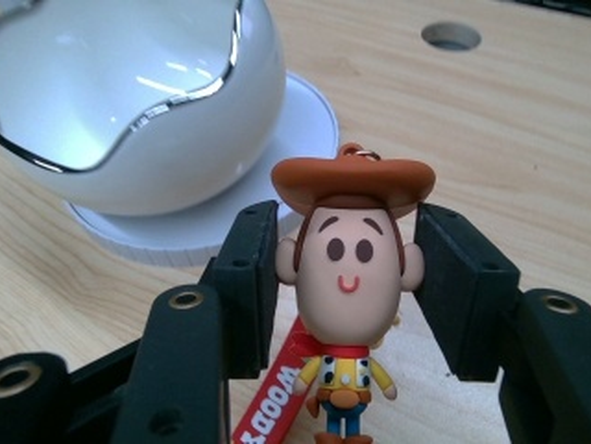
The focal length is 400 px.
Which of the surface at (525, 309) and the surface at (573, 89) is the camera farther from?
the surface at (573, 89)
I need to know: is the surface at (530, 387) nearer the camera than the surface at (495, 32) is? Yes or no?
yes
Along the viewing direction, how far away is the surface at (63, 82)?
approx. 217 mm
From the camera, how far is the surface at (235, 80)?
approx. 153 mm
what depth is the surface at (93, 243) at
approx. 223 mm
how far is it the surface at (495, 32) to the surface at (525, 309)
approx. 347 mm
